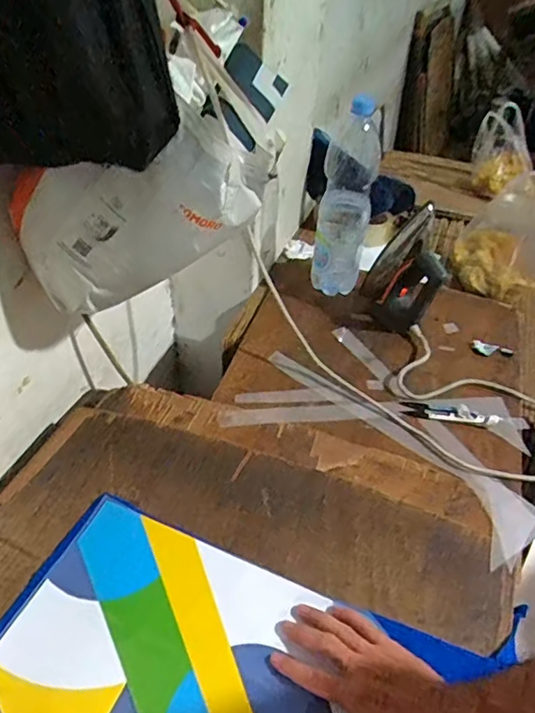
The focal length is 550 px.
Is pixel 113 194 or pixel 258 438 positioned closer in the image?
pixel 113 194

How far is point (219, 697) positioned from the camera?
53.7cm

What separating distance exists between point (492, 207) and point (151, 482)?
2.749 ft

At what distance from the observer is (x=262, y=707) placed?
53.2 cm

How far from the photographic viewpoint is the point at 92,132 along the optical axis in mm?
462

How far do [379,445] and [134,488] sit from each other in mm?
341

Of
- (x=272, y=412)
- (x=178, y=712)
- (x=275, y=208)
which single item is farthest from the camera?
(x=275, y=208)

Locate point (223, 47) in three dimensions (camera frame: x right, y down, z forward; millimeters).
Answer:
(-46, -322, 569)

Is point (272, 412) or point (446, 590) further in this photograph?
point (272, 412)

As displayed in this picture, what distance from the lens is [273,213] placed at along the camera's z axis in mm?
1030

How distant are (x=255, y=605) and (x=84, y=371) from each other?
48.2 cm

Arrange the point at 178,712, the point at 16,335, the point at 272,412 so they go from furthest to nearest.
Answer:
the point at 272,412, the point at 16,335, the point at 178,712

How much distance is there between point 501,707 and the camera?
44.4 centimetres

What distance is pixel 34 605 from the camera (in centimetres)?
59.2

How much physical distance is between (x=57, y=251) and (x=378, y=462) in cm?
49.1

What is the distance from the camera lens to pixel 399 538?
67.0 centimetres

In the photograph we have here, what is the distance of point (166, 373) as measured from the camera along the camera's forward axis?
4.065ft

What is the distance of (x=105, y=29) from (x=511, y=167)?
114.2 centimetres

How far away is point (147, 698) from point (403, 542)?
329 millimetres

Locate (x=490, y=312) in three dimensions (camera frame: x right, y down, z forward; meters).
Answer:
(0.407, -0.080, 0.999)

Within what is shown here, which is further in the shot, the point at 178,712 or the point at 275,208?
the point at 275,208

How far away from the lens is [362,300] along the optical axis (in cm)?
100.6

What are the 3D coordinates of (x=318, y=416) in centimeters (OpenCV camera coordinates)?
(7.7, 8.9, 81.6)
